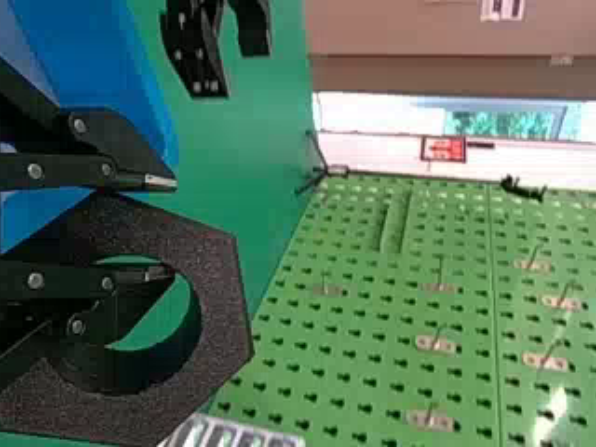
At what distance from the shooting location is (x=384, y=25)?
92.52 inches

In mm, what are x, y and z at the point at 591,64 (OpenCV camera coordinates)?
(1656, -904, 2109)

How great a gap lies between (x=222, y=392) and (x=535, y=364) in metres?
0.58

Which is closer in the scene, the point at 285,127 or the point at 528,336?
the point at 528,336

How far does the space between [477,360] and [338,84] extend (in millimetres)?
2291

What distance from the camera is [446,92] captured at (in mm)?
2475

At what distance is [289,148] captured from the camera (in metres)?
1.01

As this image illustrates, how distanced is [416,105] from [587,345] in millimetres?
2536

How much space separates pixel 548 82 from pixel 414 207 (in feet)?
5.98

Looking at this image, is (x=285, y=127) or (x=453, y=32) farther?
(x=453, y=32)

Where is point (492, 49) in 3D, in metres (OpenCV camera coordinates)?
(1.129, -1.014, 2.231)

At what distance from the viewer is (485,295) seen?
32.63 inches

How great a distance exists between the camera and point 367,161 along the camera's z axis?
4.991 ft

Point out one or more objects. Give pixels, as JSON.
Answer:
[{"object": "black hexagonal nut", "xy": [222, 302]}]

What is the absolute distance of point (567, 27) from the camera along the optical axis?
2046mm

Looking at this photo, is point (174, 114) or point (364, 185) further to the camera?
point (364, 185)

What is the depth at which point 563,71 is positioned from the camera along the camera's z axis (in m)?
2.18

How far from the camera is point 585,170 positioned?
1.27 metres
